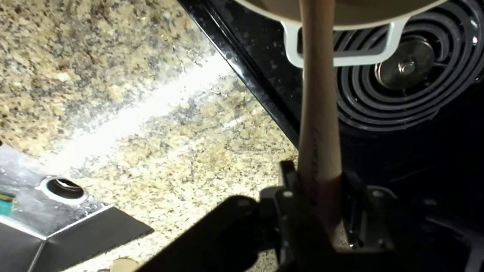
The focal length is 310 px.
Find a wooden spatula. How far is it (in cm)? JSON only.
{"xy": [318, 162], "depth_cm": 14.8}
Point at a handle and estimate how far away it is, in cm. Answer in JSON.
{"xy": [363, 57], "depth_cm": 22.1}
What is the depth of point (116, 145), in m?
0.498
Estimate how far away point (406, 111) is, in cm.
39.0
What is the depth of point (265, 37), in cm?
32.8
